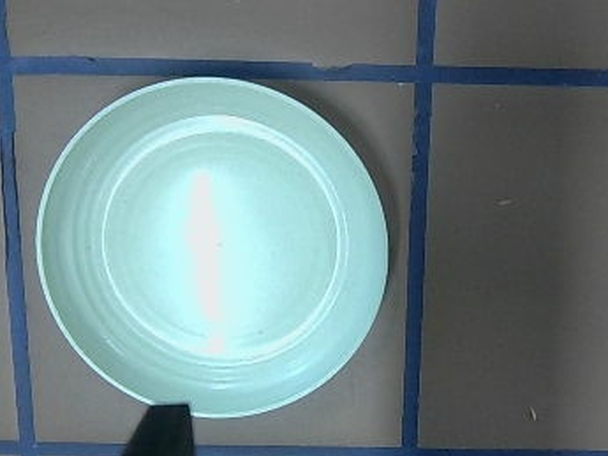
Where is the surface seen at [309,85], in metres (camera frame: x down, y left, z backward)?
(-0.083, -0.003, -0.473)

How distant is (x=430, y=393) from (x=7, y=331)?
258mm

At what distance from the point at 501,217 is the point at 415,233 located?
52 millimetres

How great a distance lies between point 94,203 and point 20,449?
164mm

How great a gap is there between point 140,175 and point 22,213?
0.07 metres

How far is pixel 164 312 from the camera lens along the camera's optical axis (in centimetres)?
49.5

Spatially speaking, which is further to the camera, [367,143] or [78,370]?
[78,370]

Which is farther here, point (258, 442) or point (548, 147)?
point (258, 442)

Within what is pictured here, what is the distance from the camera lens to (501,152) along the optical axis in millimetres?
471

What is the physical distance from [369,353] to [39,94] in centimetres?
24.6

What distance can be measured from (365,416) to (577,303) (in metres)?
0.15

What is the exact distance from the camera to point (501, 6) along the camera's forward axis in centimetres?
45.8

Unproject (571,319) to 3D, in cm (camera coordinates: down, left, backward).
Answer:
(5.6, -16.2, -48.2)

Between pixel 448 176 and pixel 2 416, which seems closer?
pixel 448 176

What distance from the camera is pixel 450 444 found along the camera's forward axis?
499 mm

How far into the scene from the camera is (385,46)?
1.530ft

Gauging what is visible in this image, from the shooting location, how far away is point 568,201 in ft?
1.55

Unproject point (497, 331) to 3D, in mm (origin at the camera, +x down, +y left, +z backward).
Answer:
(63, -117, -487)

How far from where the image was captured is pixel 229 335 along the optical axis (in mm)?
495

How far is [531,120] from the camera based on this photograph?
467 mm

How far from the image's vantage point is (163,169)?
0.48m
